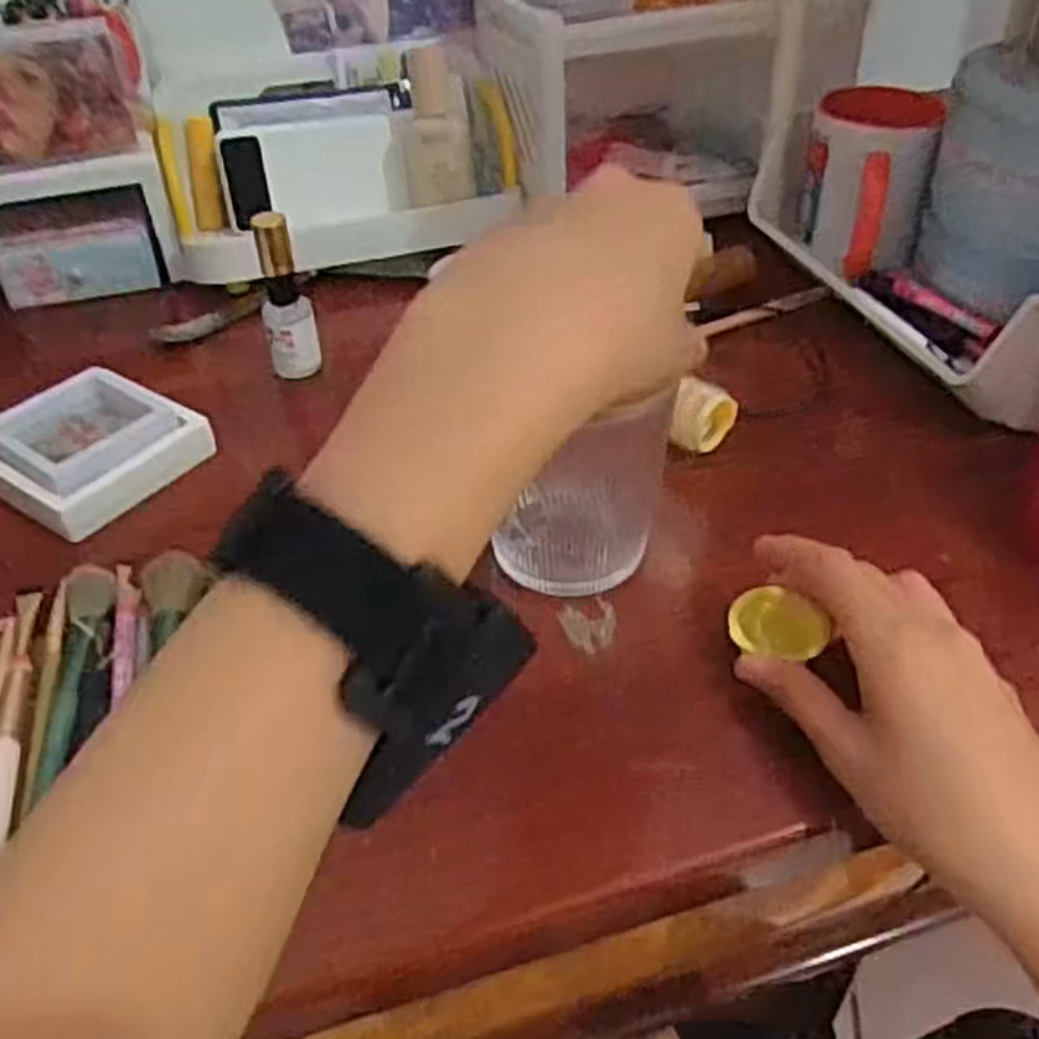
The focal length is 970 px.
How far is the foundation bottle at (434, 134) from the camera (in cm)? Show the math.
Edge pixels: (423, 44), (442, 205)
Real size ≈ 10.7 cm
Size in pixels = √((442 − 423)² + (205 − 44)²) = 162 px
Depth = focal length × real size / size in pixels = 970 × 10.7 / 162 = 64.1 cm
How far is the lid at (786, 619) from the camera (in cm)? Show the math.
Edge pixels: (726, 625), (832, 625)
Real size ≈ 4.2 cm
Size in pixels = 832 − 726 = 106 px
Depth = focal length × real size / size in pixels = 970 × 4.2 / 106 = 38.4 cm
